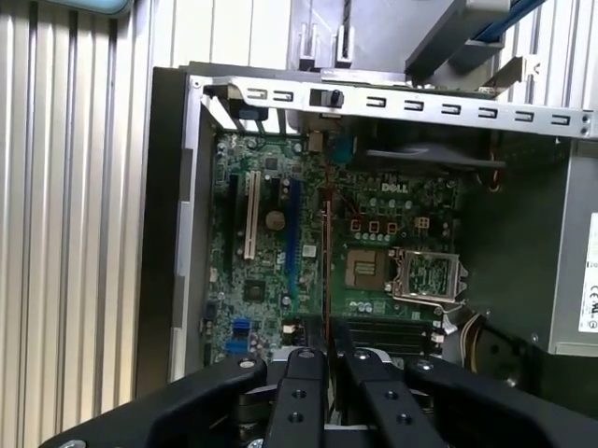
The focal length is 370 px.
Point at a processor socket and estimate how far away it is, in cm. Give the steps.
Pixel: (426, 276)
Endpoints: (398, 273), (463, 279)
Span in the image = sqrt((463 - 398)^2 + (279 - 273)^2) = 65 px
Actual span ≈ 6.0 cm
Depth = focal length * actual span / span in the image = 370 * 6.0 / 65 = 34.2 cm
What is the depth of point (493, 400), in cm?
9.5
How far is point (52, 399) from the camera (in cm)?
39.1
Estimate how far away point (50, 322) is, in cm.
38.8
